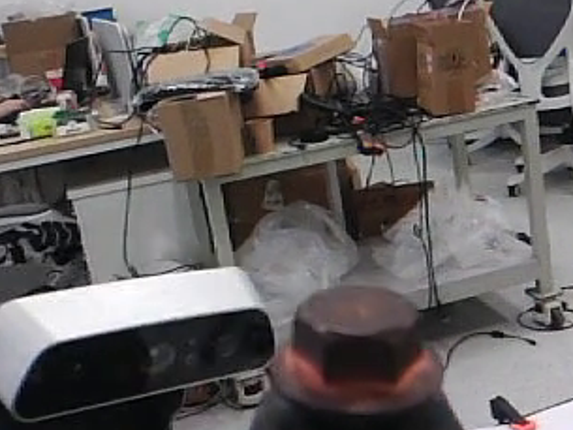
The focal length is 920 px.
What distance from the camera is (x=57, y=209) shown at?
311.2 centimetres

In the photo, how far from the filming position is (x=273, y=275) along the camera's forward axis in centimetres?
267.3

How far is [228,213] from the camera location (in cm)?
280.5

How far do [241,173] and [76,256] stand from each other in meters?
0.968

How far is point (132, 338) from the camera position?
0.692ft

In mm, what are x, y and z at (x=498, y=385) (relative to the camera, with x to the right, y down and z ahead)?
(567, 457, 2416)

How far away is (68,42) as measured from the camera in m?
3.817

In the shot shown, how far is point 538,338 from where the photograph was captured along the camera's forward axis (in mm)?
2634

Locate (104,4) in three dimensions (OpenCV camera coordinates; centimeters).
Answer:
(-79.5, -92.4, 407.4)

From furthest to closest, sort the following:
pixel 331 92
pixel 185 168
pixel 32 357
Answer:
pixel 331 92 → pixel 185 168 → pixel 32 357

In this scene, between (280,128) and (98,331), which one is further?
(280,128)

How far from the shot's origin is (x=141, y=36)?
11.014 ft

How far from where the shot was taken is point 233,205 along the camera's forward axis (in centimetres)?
281.5

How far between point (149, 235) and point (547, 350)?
50.74 inches

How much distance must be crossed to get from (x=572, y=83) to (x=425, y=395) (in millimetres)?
3921

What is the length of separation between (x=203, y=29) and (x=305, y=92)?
613 millimetres

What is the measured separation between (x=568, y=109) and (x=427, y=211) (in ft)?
4.451

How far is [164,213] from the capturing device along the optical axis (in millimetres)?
2961

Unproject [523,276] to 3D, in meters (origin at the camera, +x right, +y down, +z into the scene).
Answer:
(0.718, 0.188, 2.731)

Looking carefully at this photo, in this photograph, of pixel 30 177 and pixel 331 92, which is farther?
pixel 30 177

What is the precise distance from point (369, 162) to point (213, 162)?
1.044 meters

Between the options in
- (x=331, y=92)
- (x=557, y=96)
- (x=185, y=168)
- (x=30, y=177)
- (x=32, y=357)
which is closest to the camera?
(x=32, y=357)
